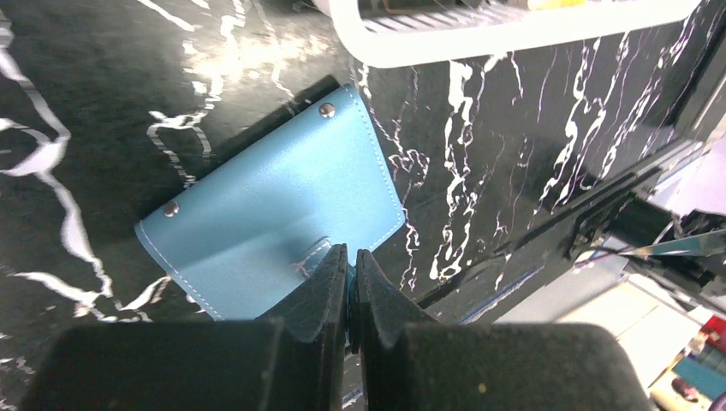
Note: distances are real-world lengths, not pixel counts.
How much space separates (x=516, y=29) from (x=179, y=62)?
133mm

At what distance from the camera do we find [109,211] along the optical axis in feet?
0.459

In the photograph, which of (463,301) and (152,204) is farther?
(463,301)

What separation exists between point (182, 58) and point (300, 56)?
4.5 cm

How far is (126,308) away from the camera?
16.6 cm

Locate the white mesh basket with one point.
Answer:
(514, 36)

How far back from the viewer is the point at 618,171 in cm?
44.1

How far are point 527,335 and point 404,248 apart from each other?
23.6 centimetres

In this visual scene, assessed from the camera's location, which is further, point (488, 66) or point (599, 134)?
point (599, 134)

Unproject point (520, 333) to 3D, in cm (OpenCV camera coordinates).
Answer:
(1.5, 1.1, 3.3)

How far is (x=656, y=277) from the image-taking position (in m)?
0.445

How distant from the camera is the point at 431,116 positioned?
0.695ft

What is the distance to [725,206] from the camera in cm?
63.5

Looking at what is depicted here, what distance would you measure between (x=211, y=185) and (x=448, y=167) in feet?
0.508

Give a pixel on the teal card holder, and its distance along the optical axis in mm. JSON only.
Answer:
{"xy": [274, 197], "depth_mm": 155}

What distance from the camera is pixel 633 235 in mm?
464

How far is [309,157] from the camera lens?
0.514 ft

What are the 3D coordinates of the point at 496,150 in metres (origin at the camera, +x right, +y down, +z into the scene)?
(0.101, -0.042, 0.266)

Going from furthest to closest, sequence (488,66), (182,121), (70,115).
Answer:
1. (488,66)
2. (182,121)
3. (70,115)
